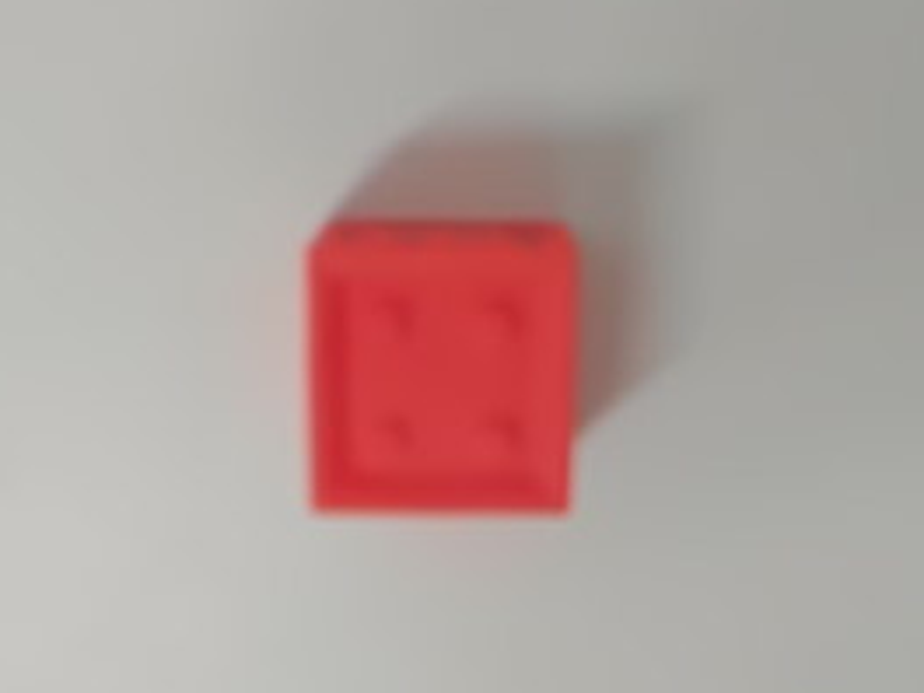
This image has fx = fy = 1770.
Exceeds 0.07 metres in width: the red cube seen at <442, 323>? no
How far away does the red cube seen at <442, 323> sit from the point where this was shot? It's 35.2 centimetres away.
